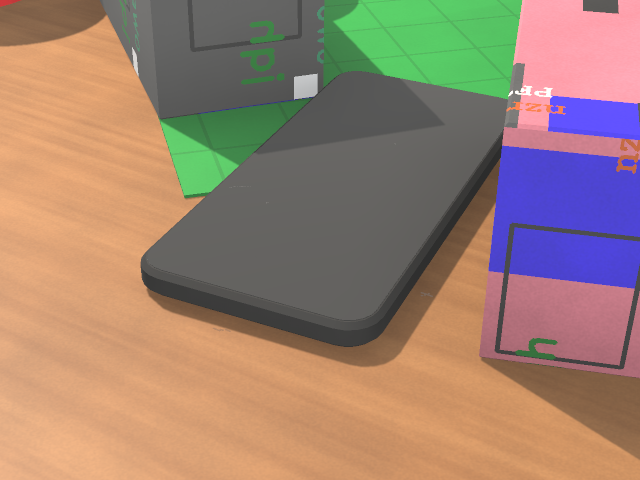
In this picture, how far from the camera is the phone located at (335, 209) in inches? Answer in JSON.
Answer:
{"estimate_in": 12.7}
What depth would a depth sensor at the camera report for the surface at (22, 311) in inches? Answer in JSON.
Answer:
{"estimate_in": 11.6}
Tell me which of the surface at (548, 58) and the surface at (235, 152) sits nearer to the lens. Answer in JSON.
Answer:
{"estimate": "surface at (548, 58)"}
